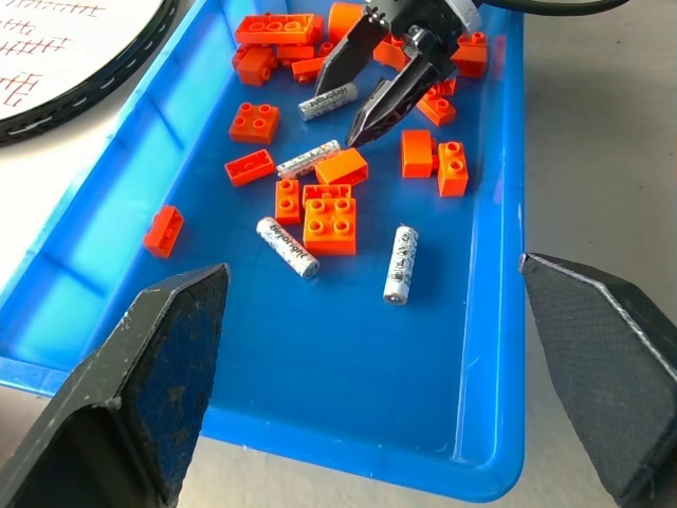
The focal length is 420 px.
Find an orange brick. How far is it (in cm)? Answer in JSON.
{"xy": [346, 168], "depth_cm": 26.7}
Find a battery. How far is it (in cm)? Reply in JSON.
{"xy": [269, 228], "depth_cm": 25.2}
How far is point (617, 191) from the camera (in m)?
0.265
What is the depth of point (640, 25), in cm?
34.4
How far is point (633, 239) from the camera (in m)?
0.248
